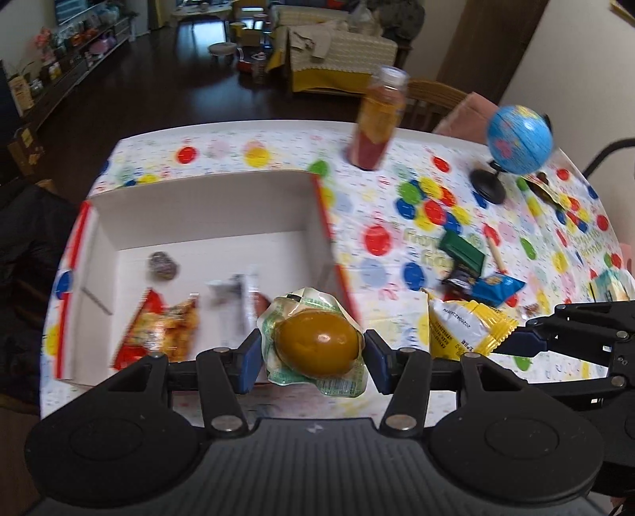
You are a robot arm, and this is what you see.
What distance separates the orange-red snack bag at pixel 163,330 from the camera?
(a) 25.1 cm
(b) 16.8 cm
(c) 11.2 cm
a
How far does the camera sit from the dark packet at pixel 460,278?
(a) 81.7 cm
(b) 37.8 cm
(c) 176.6 cm
(d) 17.5 cm
b
Which is closer to the camera if you compare the table at pixel 246,139 and the open white cardboard box at pixel 206,206?
(a) the table
(b) the open white cardboard box
b
Tell me the distance between the camera and the small blue globe at pixel 518,139.
(a) 60.5 cm
(b) 39.0 cm
b
Say how much deeper the surface at 462,80 sits than the green packet at pixel 462,248.
(a) 62.9 cm
(b) 136.6 cm
(c) 42.7 cm
(d) 92.7 cm
b
the depth at the surface at 220,299?
(a) 17.7 cm
(b) 9.0 cm
(c) 4.6 cm
(d) 34.6 cm
d
is the brown egg-shaped snack at pixel 316,343 further away than 20 cm from cam
(a) Yes
(b) No
b
